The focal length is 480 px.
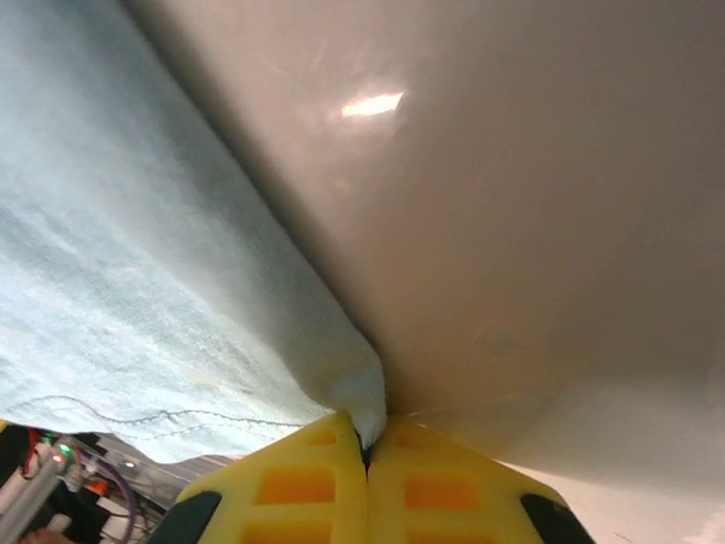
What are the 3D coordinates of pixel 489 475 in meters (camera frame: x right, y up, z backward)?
(0.018, -0.030, -0.069)

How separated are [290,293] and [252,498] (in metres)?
0.037

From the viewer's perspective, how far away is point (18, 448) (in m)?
0.391

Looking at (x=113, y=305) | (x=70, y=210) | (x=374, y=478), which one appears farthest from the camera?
(x=113, y=305)

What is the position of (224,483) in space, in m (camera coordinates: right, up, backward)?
(-0.019, -0.029, -0.065)

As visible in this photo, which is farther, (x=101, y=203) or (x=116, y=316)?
(x=116, y=316)

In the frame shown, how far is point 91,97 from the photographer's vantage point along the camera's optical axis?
0.069 m

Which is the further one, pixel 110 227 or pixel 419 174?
pixel 110 227

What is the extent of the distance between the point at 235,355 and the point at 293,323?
0.024 metres

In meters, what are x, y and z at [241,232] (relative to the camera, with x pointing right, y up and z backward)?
(-0.021, 0.007, -0.082)

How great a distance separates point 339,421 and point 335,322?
0.061 ft

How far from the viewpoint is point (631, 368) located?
65 millimetres

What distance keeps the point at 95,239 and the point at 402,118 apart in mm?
72

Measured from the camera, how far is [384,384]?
9.5 centimetres

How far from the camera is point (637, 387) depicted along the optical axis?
0.222ft

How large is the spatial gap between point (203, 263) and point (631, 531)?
10.5 cm

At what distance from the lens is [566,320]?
63 mm

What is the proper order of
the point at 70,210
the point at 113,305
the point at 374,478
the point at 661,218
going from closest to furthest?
1. the point at 661,218
2. the point at 374,478
3. the point at 70,210
4. the point at 113,305

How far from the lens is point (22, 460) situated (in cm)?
40.0

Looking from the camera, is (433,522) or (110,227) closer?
(433,522)

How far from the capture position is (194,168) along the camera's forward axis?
0.074 meters

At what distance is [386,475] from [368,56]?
55mm

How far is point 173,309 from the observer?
104 mm
